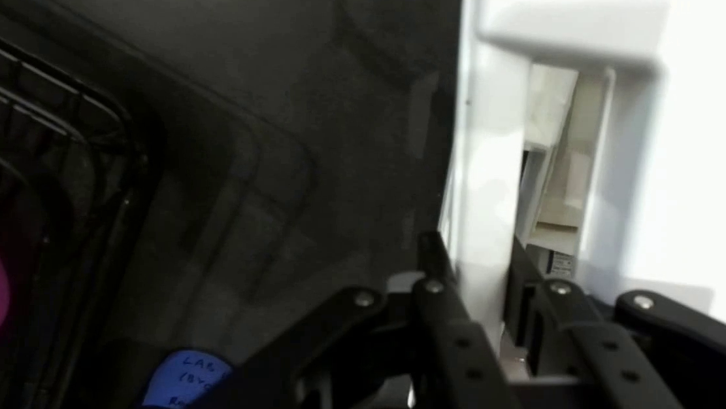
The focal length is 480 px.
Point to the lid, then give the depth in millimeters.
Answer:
[491,150], 128 millimeters

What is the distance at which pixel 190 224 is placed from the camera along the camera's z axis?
0.294 metres

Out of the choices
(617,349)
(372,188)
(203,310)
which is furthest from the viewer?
(203,310)

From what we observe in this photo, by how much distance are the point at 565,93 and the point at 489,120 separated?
0.092 meters

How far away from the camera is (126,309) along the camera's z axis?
328mm

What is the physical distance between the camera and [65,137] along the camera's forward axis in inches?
9.70

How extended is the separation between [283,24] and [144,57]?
0.253 feet

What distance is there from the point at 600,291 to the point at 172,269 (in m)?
0.258

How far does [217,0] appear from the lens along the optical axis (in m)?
0.240

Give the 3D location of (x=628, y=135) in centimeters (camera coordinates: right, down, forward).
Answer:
(6.8, -1.8, 12.0)

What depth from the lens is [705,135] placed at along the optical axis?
0.375 ft

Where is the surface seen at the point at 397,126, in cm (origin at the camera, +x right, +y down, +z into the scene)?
(1.9, -4.1, 25.5)

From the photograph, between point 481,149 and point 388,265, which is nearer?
point 481,149

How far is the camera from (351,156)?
26.5 centimetres

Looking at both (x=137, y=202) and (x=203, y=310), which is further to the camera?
(x=203, y=310)

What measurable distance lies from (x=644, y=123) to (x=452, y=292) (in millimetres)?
64

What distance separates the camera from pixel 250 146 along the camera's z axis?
0.883 ft

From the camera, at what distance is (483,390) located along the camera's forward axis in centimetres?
8.1
